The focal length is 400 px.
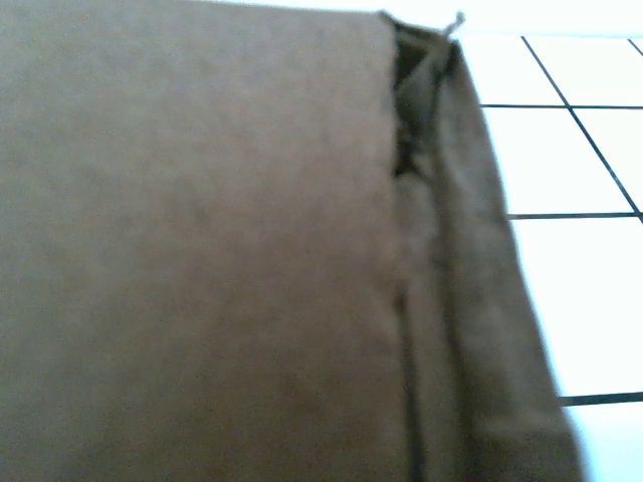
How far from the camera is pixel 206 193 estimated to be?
22.2 centimetres

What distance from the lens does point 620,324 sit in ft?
0.63

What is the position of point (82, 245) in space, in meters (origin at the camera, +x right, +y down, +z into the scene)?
(-0.123, 0.000, 0.203)

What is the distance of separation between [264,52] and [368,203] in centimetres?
15.9

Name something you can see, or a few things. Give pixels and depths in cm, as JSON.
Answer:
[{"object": "paper box", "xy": [200, 252], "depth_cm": 20.3}]

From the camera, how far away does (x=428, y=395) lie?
0.17m

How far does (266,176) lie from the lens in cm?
23.0

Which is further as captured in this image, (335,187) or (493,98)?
(493,98)

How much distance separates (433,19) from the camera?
35.0cm

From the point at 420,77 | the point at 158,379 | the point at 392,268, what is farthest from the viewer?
the point at 420,77

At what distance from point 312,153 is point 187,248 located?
0.309ft

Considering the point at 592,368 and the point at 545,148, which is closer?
the point at 592,368

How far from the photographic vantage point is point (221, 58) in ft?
0.96

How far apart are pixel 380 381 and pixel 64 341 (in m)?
0.14

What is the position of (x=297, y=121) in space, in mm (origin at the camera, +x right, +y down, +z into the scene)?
(-15, -81, 257)

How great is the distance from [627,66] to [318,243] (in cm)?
31.5

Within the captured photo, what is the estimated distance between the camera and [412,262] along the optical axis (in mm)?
206

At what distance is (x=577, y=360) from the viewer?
0.18 metres
